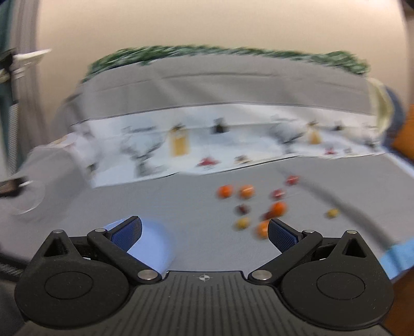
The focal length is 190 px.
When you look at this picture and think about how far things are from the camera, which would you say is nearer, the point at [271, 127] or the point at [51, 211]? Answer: point at [51, 211]
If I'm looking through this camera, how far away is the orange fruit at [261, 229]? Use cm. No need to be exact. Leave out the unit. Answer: 41
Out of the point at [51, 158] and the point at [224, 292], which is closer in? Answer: point at [224, 292]
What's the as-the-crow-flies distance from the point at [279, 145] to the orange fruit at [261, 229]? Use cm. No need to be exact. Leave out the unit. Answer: 48
